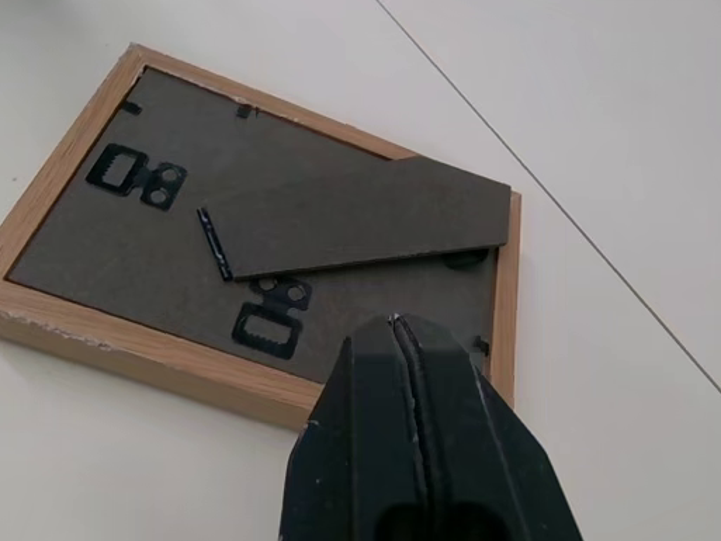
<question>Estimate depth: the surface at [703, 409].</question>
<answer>25 centimetres</answer>
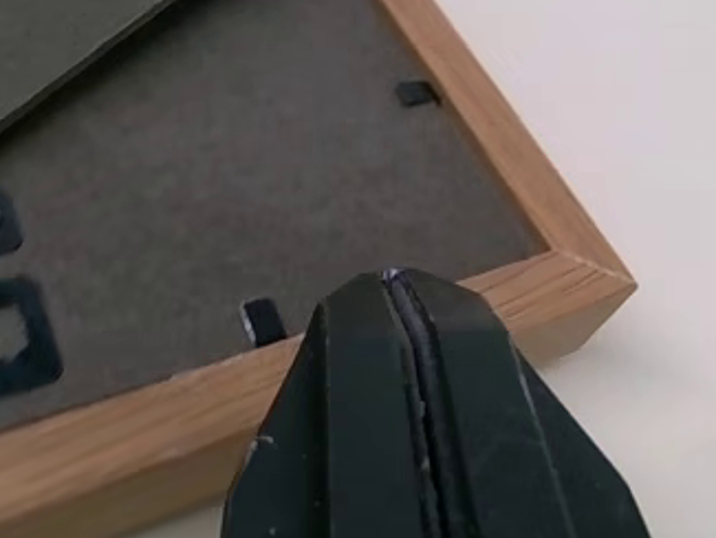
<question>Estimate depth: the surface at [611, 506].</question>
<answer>7 centimetres</answer>
